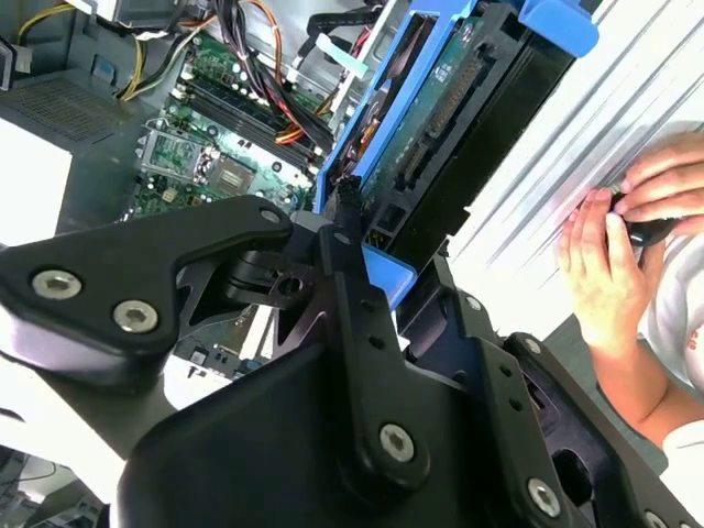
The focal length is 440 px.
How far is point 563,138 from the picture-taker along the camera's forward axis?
44.5 cm

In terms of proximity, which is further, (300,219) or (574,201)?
(574,201)

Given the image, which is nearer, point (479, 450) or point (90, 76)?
point (479, 450)

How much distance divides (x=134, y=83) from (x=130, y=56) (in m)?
0.04

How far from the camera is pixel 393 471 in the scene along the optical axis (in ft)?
0.20

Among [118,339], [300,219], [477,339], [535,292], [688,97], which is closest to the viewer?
[118,339]

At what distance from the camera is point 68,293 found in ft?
0.21

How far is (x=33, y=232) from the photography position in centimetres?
37.0

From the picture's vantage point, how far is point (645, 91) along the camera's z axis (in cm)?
42.0

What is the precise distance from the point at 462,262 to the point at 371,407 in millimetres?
478

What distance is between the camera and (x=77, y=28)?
419mm

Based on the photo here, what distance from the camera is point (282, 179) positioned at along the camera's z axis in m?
0.47

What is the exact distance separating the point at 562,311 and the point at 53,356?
586 mm

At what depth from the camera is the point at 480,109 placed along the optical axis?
11.2cm

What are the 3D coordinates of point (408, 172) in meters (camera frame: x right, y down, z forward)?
(0.017, -0.026, 0.125)

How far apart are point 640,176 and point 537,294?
0.18 meters

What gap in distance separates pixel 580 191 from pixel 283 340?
458mm

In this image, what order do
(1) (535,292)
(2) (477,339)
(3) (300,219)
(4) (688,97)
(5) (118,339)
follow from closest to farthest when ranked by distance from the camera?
(5) (118,339)
(2) (477,339)
(3) (300,219)
(4) (688,97)
(1) (535,292)

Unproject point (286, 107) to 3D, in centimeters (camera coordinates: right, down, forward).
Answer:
(-5.4, -13.2, 37.2)

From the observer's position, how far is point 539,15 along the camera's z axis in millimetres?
96

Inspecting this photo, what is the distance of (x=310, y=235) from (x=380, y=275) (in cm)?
2.3

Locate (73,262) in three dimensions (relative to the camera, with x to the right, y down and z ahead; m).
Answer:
(-0.045, 0.000, 0.070)

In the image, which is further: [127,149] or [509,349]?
[127,149]
